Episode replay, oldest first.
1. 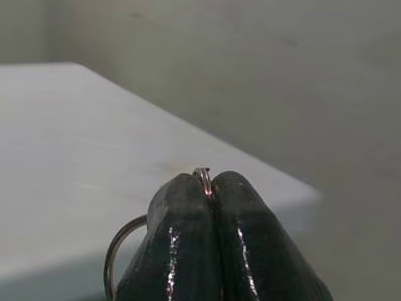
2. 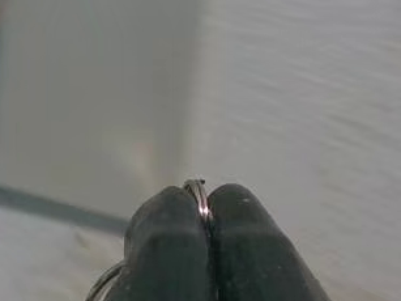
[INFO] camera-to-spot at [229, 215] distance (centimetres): 8.4
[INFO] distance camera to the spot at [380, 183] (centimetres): 16.0
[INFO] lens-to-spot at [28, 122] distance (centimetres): 18.3
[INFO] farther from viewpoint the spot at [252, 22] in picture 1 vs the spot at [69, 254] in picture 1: spot at [252, 22] in picture 1
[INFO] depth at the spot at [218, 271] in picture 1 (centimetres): 6.5
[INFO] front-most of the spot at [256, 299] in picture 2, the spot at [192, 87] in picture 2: spot at [256, 299] in picture 2
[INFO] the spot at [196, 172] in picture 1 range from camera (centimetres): 10.8
